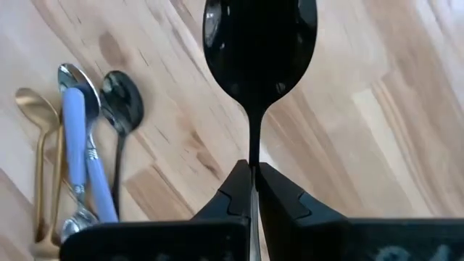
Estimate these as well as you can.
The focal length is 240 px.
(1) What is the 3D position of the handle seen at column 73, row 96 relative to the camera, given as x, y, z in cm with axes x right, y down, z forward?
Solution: (-14.2, -2.9, 20.2)
